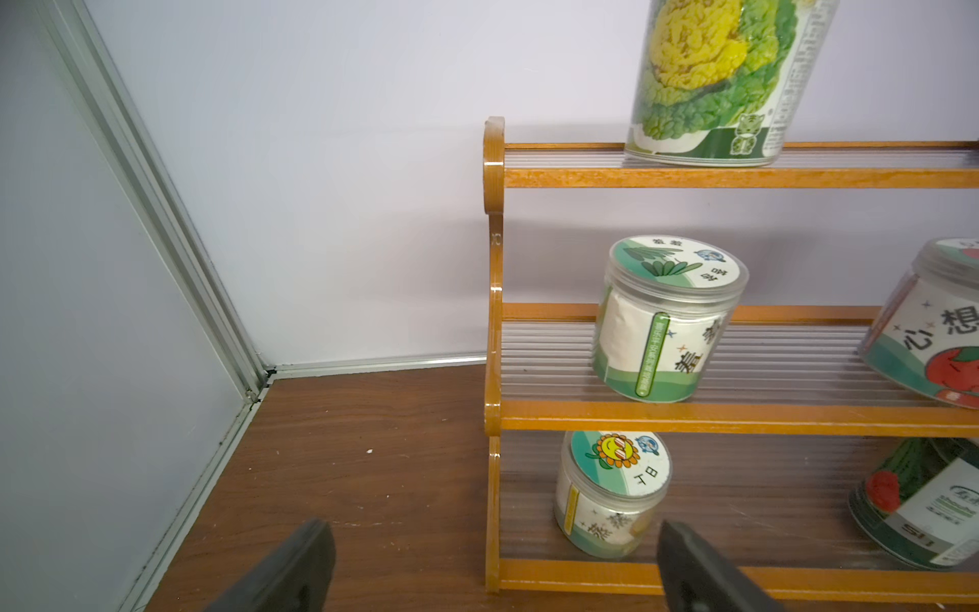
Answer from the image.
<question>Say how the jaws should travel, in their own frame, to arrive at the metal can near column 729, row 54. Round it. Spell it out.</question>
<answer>Four inches to the right, five inches up and five inches forward</answer>
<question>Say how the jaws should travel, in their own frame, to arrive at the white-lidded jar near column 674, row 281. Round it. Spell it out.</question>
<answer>Four inches to the right, one inch up and five inches forward</answer>
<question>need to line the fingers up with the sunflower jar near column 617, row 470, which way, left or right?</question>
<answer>Right</answer>
